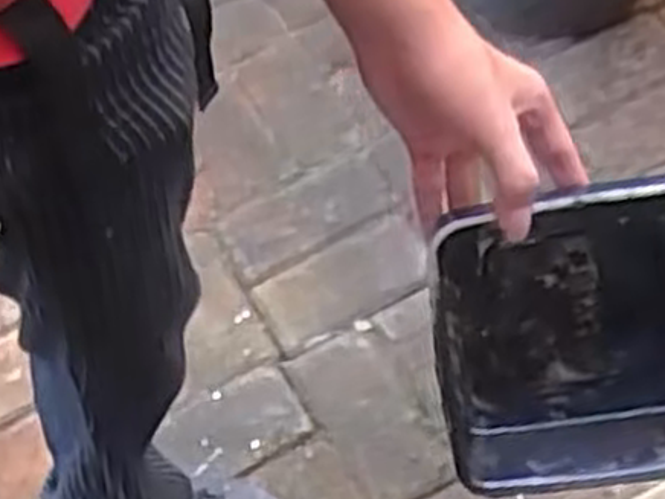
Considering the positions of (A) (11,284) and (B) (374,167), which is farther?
(B) (374,167)

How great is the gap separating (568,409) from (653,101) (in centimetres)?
87.4

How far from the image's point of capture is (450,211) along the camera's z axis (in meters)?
0.63

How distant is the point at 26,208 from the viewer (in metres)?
0.59

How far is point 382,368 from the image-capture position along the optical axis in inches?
50.54

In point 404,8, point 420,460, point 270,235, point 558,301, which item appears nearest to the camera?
point 404,8

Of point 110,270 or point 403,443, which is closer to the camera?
point 110,270

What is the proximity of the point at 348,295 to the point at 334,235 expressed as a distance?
0.08m

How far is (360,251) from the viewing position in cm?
137.5

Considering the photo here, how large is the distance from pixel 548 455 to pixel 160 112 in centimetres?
29.4

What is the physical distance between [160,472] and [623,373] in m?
0.55

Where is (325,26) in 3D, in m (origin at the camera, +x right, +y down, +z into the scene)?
(-0.011, -0.292, 1.533)

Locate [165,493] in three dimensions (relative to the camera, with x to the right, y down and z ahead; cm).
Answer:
(-15.7, 23.0, 105.8)

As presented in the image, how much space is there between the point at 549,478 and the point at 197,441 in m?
0.66

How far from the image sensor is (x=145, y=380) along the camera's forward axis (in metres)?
0.84

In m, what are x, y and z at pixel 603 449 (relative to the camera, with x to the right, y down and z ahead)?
(0.146, 0.109, 0.635)

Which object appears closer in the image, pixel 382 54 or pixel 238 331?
pixel 382 54

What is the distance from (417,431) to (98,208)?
0.70 metres

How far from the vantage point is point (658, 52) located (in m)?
1.50

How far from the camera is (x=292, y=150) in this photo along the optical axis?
1452 mm

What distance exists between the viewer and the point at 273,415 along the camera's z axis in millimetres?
1254

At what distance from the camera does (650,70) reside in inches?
58.33

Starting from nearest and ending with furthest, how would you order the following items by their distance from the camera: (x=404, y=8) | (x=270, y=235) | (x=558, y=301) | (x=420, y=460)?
(x=404, y=8) < (x=558, y=301) < (x=420, y=460) < (x=270, y=235)
